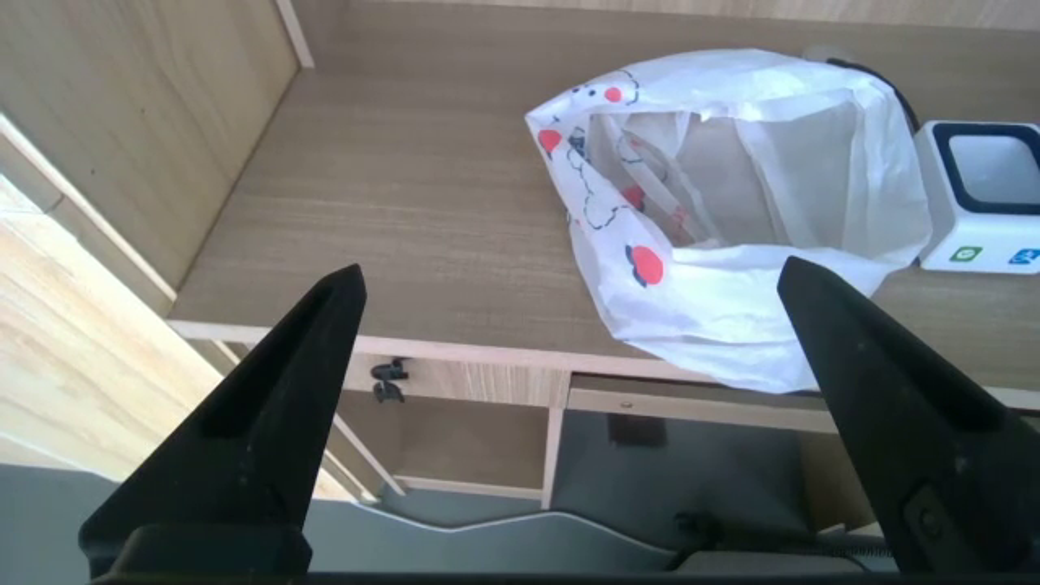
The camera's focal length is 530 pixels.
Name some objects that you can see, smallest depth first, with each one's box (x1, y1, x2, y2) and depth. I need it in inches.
1. black clamp: [370, 358, 410, 403], 17.7 in
2. white plastic bag: [526, 50, 931, 393], 18.7 in

